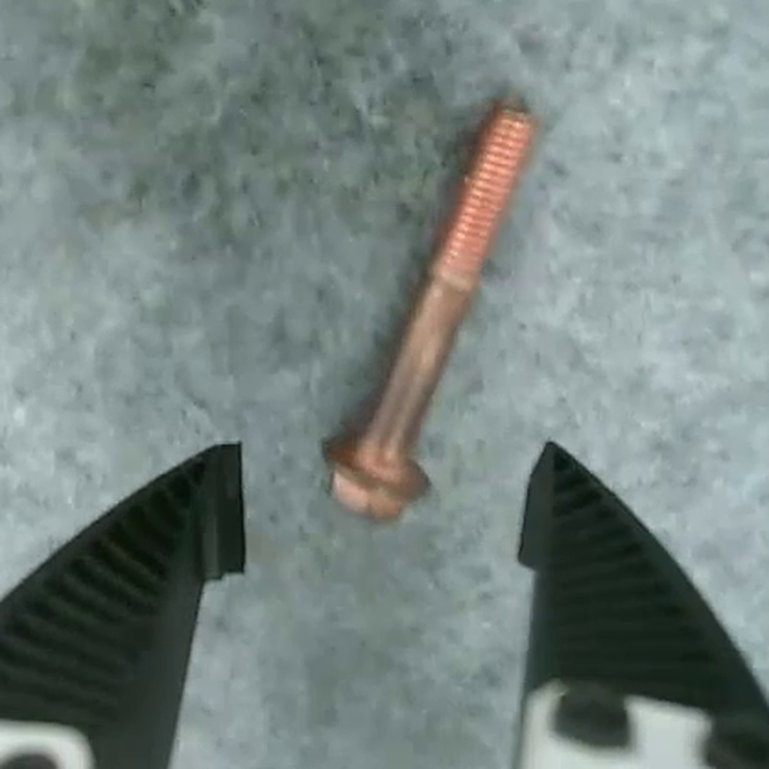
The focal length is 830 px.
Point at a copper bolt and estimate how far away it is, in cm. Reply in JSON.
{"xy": [428, 321], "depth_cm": 14.8}
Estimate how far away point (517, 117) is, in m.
0.14
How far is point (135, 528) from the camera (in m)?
0.11
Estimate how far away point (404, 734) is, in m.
0.19
